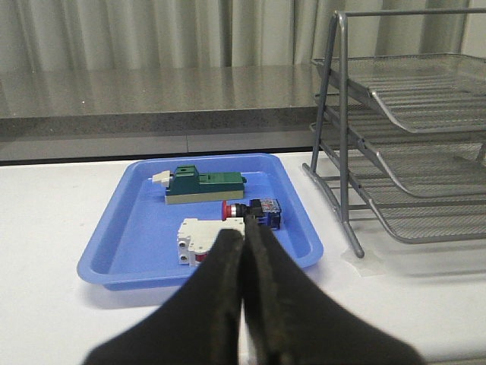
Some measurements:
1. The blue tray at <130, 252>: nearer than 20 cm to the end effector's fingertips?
no
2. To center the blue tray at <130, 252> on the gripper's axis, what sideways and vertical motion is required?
13.0 cm left, then 18.1 cm down
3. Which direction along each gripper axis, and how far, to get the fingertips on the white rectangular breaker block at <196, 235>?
4.8 cm left, then 14.5 cm down, then 26.7 cm forward
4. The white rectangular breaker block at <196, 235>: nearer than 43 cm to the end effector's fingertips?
yes
